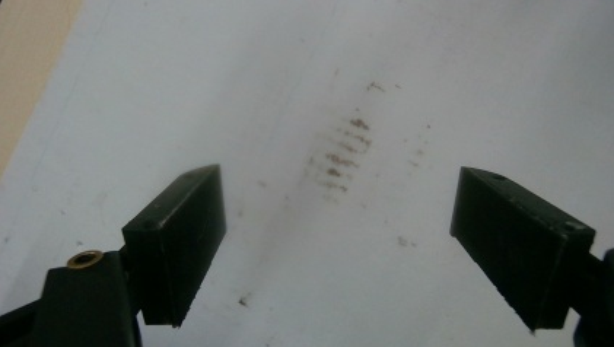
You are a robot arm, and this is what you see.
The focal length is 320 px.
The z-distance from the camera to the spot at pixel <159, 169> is 10.8 in.
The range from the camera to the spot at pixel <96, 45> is 10.9 in.
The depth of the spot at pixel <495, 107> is 10.0 in.
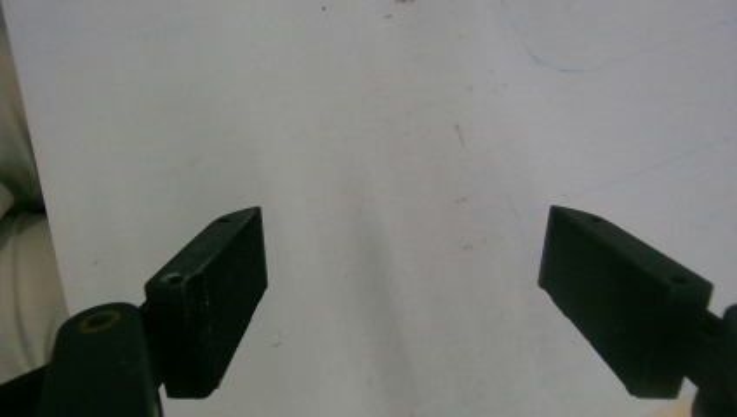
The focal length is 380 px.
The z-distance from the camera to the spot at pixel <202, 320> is 2.8 in.
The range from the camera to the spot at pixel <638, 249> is 3.1 in.
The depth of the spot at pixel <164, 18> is 9.2 in.
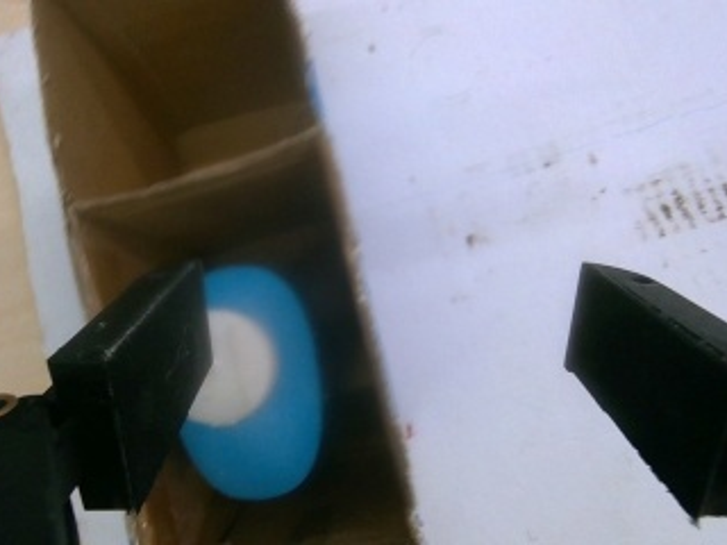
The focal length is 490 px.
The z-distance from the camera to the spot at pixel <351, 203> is 13.5 in.
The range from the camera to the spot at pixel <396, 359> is 13.0 in.
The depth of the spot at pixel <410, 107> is 13.8 in.
